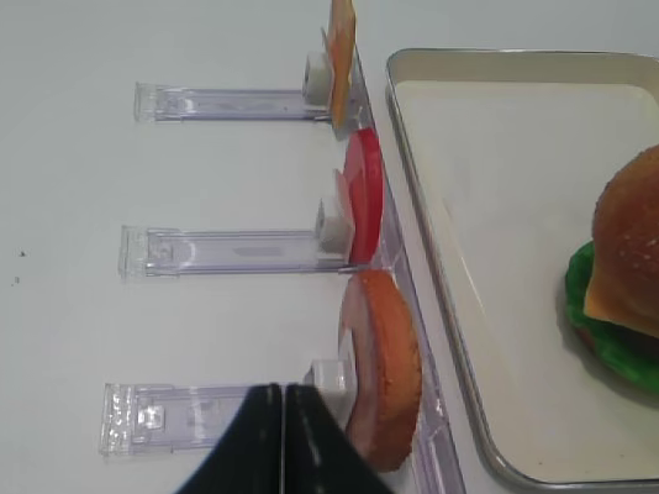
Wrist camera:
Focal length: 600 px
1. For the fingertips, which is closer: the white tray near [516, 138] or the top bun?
top bun
